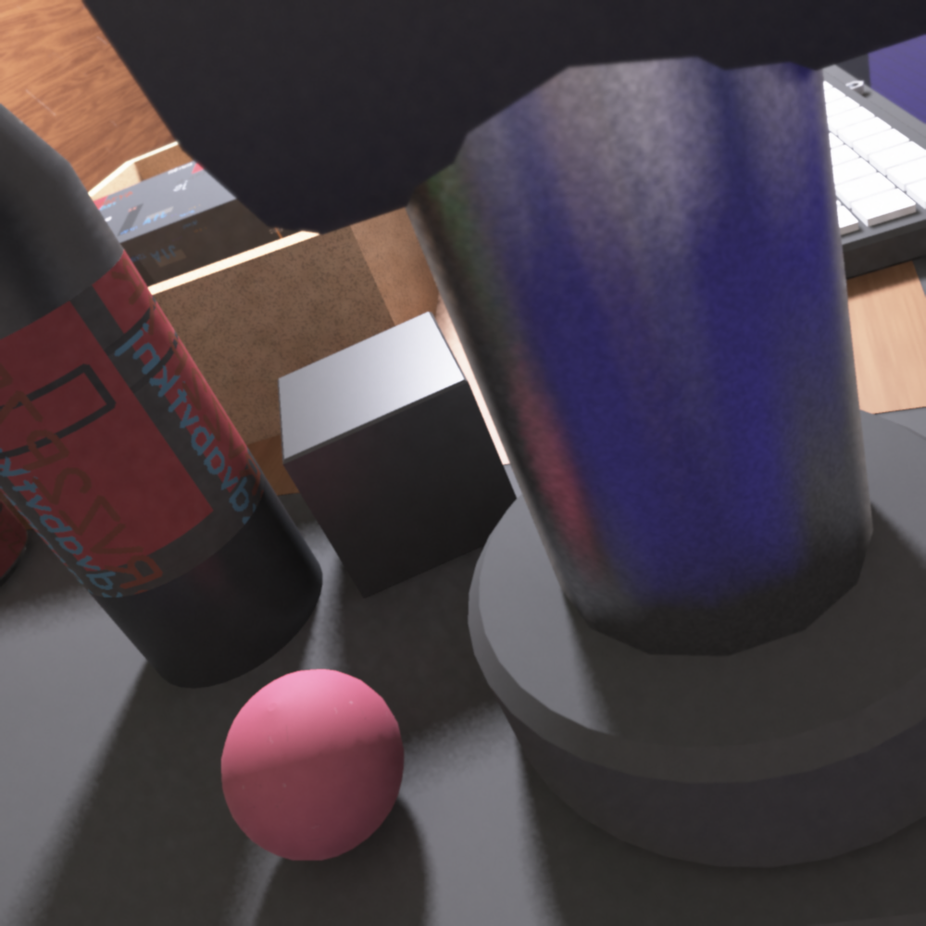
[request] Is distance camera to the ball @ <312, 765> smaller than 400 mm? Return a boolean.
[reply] true
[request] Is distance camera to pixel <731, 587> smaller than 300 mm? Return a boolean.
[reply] true
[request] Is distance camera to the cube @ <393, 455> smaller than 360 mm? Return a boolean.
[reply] true
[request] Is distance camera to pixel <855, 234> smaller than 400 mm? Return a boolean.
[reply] true
